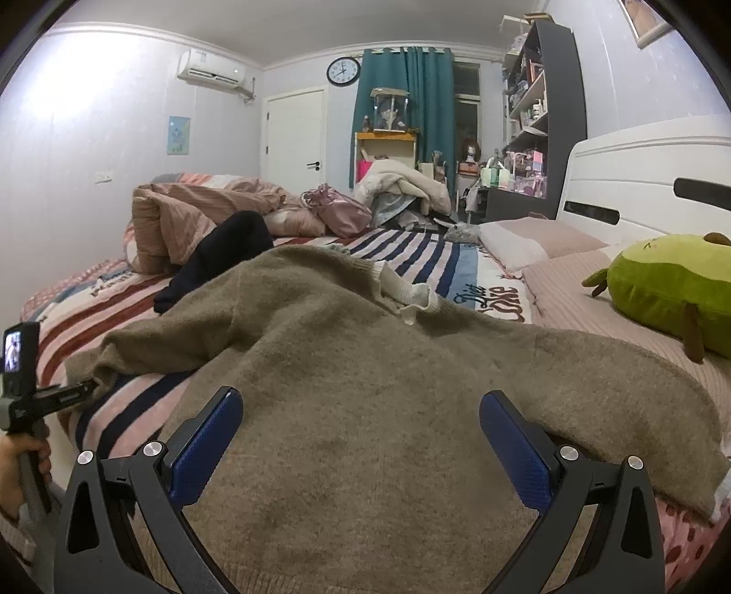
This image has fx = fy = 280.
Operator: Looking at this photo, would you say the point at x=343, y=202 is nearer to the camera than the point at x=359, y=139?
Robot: Yep.
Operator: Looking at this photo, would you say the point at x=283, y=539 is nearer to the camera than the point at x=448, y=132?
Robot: Yep.
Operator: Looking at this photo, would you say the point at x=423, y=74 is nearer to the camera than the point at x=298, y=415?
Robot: Nope.
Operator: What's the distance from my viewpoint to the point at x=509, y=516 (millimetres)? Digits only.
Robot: 152
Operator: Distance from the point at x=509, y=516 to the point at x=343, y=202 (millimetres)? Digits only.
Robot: 1138
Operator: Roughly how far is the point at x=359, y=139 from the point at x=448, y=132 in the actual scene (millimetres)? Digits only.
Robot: 954
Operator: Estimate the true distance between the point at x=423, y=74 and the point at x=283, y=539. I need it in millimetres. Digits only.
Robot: 3475
